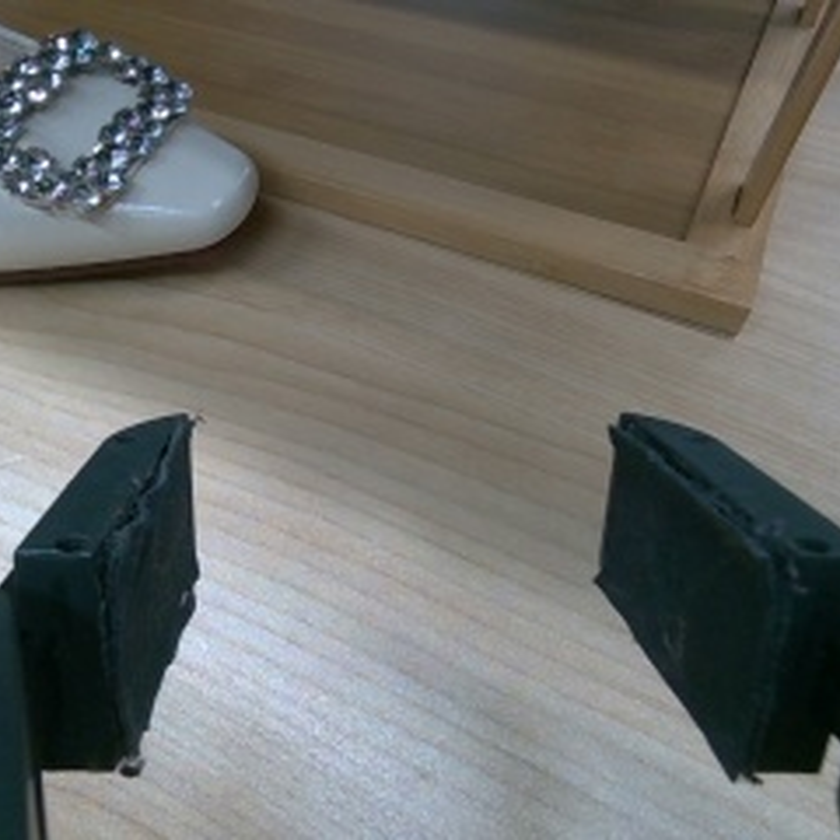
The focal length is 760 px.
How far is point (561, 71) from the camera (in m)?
0.270
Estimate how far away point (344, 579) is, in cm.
15.0
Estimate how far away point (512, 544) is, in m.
0.155
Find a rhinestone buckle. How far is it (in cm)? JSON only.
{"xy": [75, 187], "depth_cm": 17.9}
